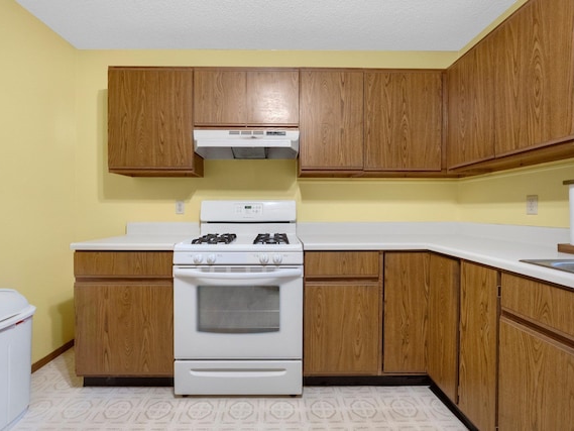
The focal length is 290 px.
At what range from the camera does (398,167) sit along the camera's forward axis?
212cm

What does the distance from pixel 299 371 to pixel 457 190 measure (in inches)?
74.5

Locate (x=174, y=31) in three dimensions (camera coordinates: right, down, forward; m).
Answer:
(-0.83, -1.34, 2.14)

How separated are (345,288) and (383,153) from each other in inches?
38.7

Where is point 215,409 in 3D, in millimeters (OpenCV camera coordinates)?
(-411, 1106, 1672)

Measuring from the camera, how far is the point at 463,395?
1.51 meters

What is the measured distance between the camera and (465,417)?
5.10 ft

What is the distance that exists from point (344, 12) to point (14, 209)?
2.48 metres

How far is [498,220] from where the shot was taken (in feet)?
6.74

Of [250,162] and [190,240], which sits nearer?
[190,240]

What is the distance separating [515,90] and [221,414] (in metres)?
2.26

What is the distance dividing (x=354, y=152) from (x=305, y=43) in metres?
0.98

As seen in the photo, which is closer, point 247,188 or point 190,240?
point 190,240

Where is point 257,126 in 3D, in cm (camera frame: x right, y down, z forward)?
(-21, -62, 205)

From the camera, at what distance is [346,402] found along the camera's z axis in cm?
175

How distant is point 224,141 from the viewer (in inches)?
77.6

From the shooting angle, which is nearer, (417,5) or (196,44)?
(417,5)

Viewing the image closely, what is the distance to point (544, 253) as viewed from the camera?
1.45 meters

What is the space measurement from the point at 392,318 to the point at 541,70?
1439 millimetres

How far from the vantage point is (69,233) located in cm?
231

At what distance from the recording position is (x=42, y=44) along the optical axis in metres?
2.04
